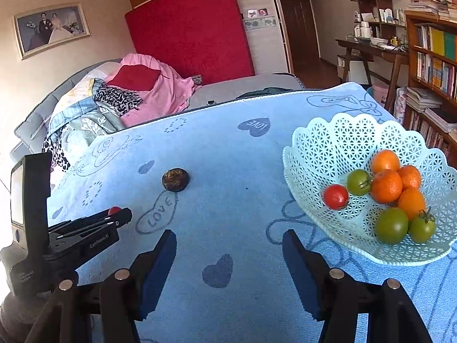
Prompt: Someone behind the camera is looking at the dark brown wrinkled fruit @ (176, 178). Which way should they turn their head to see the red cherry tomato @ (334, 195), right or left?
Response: Right.

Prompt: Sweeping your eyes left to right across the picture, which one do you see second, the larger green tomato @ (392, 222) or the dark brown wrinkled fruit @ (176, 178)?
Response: The larger green tomato.

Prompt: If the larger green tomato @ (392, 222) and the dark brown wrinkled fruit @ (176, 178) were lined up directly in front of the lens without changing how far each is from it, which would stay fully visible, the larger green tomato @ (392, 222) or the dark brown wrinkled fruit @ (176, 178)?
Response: The larger green tomato.

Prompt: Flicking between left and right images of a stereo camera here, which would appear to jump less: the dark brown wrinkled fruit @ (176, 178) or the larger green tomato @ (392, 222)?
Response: The dark brown wrinkled fruit.

